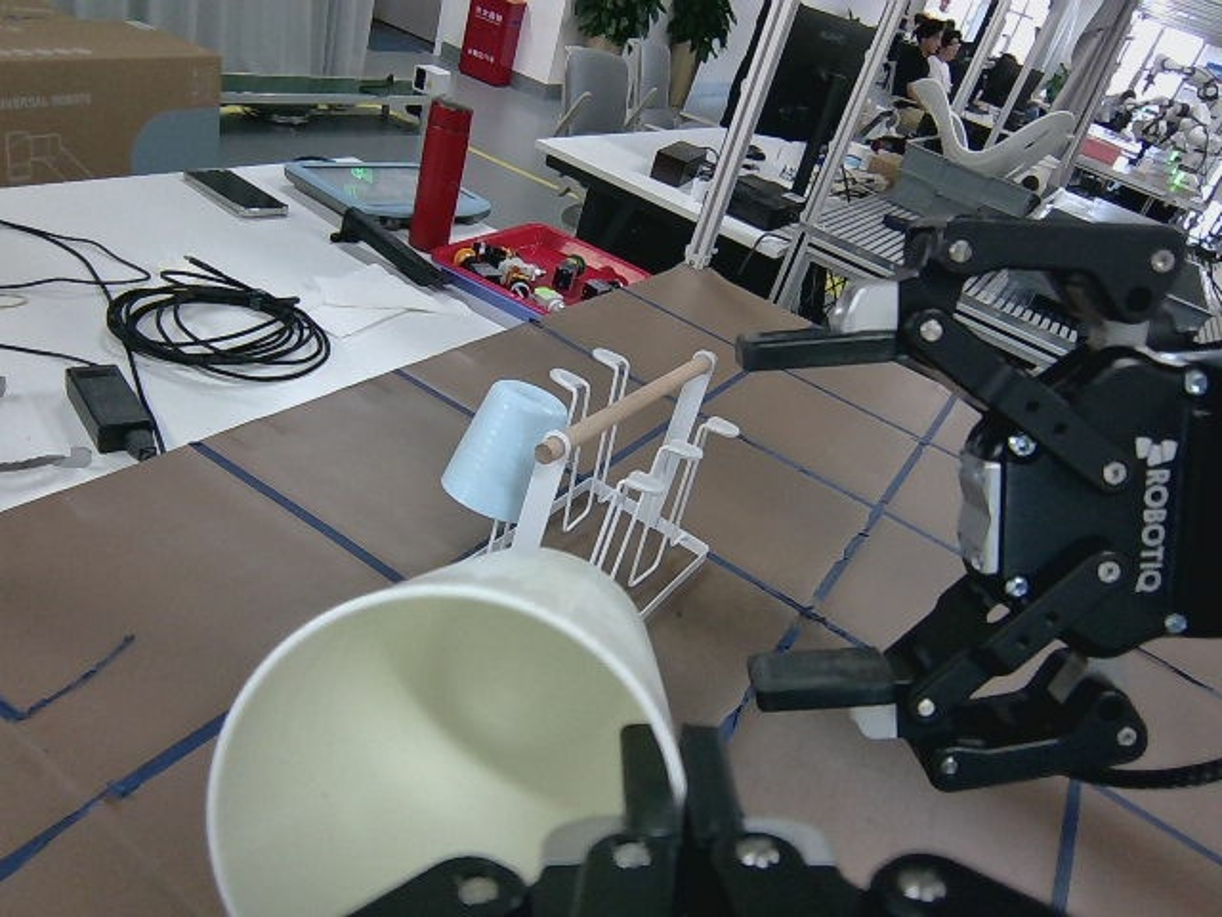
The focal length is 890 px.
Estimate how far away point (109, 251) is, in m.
1.10
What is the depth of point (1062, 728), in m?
0.22
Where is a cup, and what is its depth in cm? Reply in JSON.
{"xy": [489, 467], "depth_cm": 60.1}
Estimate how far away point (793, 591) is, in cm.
79.0
